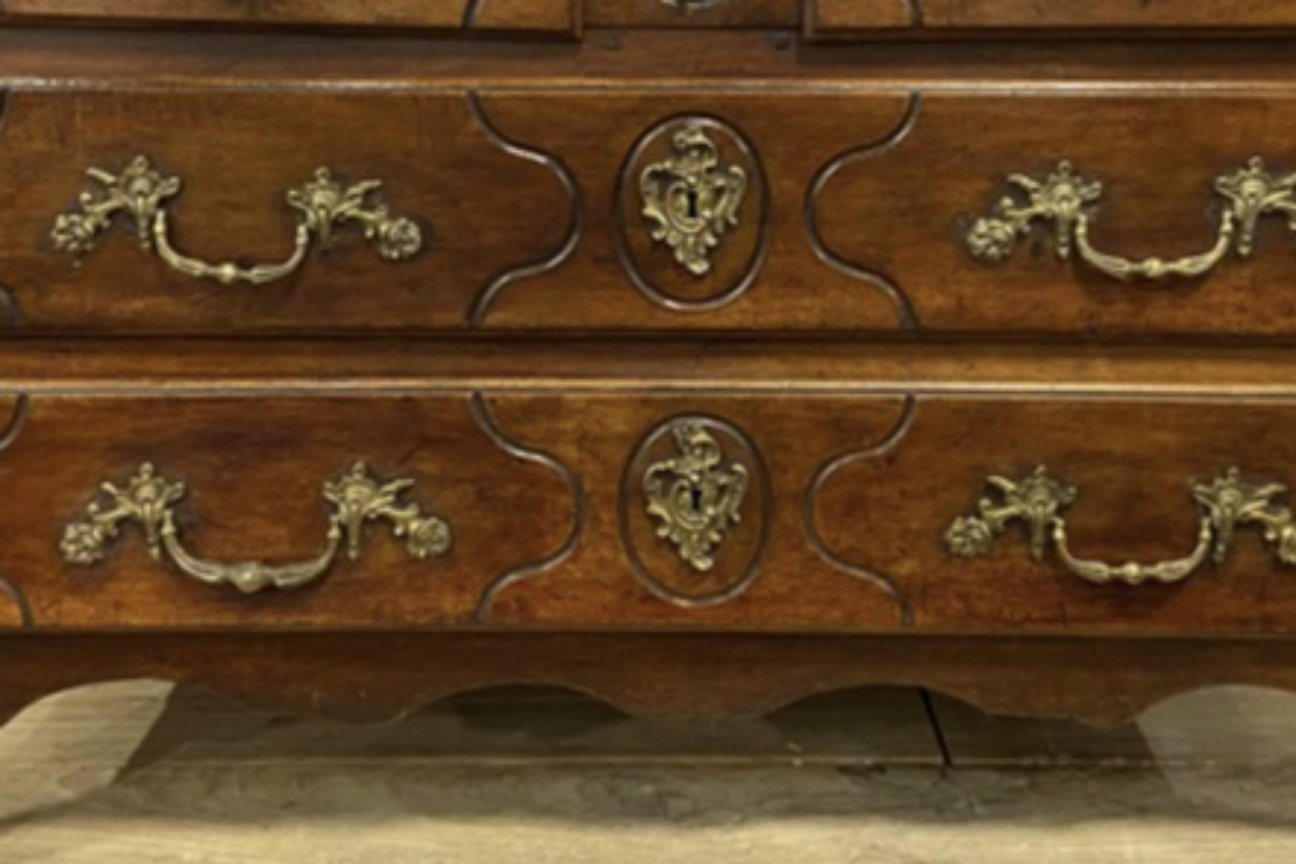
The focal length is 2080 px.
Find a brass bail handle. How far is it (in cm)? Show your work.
Pixel: (251, 574)
Edges: (63, 530), (448, 527)
Size in pixels = √((448 - 63)² + (530 - 527)²) = 385 px
Real size ≈ 28.3 cm
Depth = focal length × real size / size in pixels = 2080 × 28.3 / 385 = 152.9 cm
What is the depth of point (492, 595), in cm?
155.2
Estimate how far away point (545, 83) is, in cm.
149.0
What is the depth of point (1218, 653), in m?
1.579
